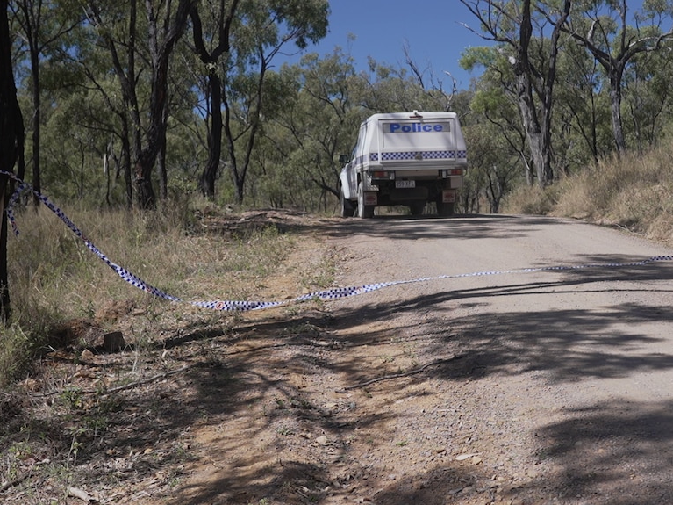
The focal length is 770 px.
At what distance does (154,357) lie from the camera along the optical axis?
253 inches

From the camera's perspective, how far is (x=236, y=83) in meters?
34.3

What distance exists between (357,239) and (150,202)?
4.23 metres

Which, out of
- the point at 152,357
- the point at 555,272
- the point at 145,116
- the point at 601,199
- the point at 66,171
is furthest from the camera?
the point at 66,171

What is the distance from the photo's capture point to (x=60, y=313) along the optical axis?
7.30 meters

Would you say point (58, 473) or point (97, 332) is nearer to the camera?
point (58, 473)

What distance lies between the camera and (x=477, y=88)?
1655 inches

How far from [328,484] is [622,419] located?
1.61 m

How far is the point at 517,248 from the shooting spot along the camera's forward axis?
10748mm

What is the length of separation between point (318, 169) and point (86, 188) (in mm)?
14704

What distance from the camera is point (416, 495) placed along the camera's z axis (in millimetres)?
3774

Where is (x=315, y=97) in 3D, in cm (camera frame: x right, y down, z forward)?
(-132, -973, 4807)

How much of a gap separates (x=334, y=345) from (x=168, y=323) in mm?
1806

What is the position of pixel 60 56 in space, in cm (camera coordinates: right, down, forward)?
(-905, -643, 2539)

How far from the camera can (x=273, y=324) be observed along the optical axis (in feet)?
24.1

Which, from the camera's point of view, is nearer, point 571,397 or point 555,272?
point 571,397

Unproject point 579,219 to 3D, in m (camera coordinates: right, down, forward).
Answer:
(4.95, -0.68, 15.51)

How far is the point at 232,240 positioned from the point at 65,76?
16029 mm

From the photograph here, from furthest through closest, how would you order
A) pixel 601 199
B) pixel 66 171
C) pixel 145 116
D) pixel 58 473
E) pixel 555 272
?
pixel 66 171, pixel 145 116, pixel 601 199, pixel 555 272, pixel 58 473

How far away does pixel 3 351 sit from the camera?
5.81 meters

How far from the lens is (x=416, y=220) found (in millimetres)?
16750

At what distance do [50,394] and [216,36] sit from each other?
27597mm

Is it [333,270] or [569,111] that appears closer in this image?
[333,270]
